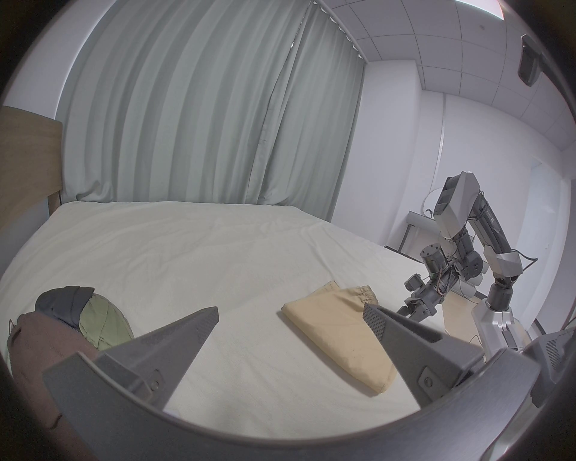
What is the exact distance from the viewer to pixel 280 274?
465mm

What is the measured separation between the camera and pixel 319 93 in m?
1.292

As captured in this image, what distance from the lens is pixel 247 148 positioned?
1.164 meters

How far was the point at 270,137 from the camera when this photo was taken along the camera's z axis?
1.178 m

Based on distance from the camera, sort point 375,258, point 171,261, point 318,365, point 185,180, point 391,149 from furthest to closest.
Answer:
point 391,149, point 185,180, point 375,258, point 171,261, point 318,365

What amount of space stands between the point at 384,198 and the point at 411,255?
1.136 meters

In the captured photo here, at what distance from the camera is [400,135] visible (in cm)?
150.2

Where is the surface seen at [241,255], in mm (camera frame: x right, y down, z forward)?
(-157, 82, 514)

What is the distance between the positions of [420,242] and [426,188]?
0.826 metres

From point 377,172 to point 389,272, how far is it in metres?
1.643

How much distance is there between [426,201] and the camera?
73.49 inches

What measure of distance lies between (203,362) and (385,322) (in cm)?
26.7

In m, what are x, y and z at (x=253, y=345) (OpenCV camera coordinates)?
(-0.062, 0.204, 0.237)

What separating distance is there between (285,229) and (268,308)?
1.990ft

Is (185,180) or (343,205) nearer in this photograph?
(185,180)

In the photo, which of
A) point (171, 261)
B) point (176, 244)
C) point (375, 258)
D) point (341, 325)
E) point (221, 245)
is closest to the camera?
point (341, 325)

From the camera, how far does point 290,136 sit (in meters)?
1.319

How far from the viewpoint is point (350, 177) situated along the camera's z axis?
2019 millimetres

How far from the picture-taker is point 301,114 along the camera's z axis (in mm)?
1280

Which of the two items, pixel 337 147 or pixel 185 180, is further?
pixel 337 147

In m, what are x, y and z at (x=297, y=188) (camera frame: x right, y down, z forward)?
(0.109, -0.470, 1.689)

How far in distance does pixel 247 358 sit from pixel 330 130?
2.067 metres

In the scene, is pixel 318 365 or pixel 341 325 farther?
pixel 341 325
